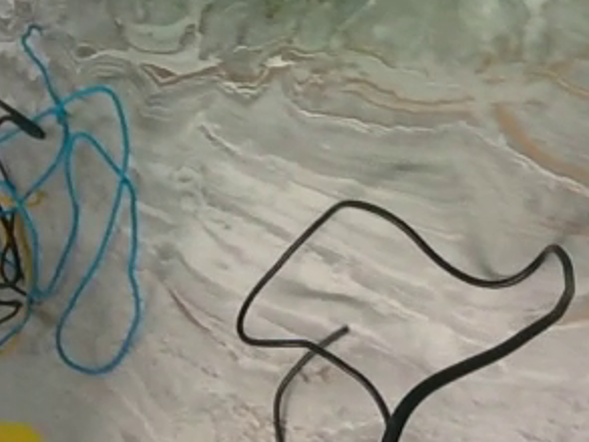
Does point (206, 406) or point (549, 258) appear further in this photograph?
point (206, 406)

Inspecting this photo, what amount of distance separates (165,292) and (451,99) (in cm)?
12.7

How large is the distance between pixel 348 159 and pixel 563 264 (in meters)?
0.068

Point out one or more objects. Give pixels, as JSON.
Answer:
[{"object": "black cable", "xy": [411, 276]}]

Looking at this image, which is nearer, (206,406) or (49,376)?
(206,406)

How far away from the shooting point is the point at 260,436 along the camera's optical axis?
0.235 meters

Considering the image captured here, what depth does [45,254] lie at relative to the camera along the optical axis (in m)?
0.331

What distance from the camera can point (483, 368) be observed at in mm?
180

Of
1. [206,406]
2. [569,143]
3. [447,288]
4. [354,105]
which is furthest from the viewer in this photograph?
[206,406]

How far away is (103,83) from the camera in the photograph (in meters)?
0.301

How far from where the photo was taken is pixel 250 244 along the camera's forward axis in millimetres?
240

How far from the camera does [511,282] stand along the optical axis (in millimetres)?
175

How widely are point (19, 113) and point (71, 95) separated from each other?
4.2 cm

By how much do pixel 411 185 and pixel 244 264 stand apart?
0.067 m

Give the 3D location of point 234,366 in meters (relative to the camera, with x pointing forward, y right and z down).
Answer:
(0.244, -0.018, 0.045)

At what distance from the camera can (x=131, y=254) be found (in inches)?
11.21

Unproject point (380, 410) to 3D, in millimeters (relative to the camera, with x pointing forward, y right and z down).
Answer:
(202, 23, 49)

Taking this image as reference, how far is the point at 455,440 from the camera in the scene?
0.185m
